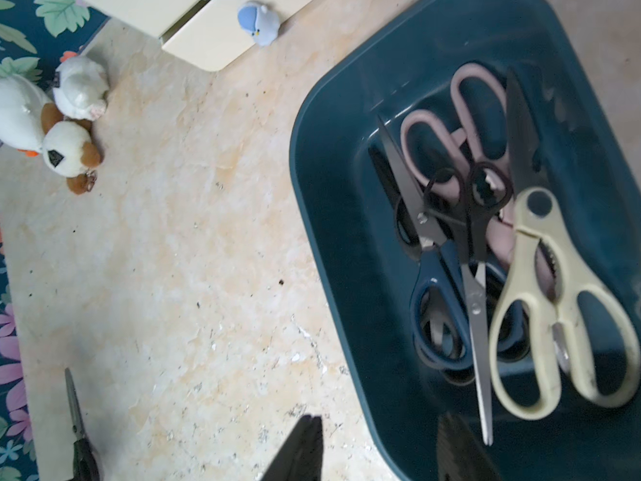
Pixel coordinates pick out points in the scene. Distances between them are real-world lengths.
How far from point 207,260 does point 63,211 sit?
32.0cm

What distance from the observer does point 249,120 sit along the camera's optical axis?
0.331 metres

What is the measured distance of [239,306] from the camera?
0.342m

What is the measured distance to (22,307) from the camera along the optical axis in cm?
64.3

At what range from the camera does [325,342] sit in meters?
0.284

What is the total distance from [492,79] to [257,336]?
283mm

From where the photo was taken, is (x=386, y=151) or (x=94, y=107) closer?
(x=386, y=151)

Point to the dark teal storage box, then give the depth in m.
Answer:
(599,116), 0.125 m

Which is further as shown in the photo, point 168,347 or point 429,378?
point 168,347

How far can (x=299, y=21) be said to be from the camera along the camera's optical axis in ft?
0.967

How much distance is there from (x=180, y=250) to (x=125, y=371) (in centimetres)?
18.8

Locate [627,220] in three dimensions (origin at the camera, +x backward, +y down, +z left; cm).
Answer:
(-12.8, -0.9, -13.9)

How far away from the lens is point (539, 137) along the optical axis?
185 millimetres

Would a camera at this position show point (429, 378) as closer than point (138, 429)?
Yes

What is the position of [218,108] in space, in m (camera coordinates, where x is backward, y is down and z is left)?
(-0.355, -0.125, 0.099)

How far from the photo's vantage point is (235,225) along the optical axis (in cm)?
34.4

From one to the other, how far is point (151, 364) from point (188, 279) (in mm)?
123

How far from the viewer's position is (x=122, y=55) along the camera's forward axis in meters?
0.454
